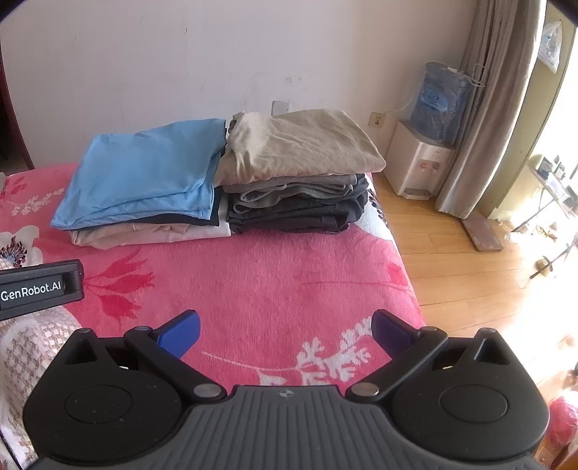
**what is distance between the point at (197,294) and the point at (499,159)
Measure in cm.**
142.0 cm or so.

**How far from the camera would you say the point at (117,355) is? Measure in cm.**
The depth is 7.5 cm.

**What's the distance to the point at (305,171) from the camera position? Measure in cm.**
Close to 37.2 cm.

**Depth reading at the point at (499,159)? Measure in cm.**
Its depth is about 96.0 cm.

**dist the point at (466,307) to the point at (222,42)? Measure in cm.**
It comes to 164.5 cm.

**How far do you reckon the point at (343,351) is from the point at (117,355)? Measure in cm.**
roughly 30.6 cm

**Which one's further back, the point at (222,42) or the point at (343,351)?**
The point at (222,42), I'd say.

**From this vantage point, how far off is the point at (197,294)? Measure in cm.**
It's about 37.8 cm away.

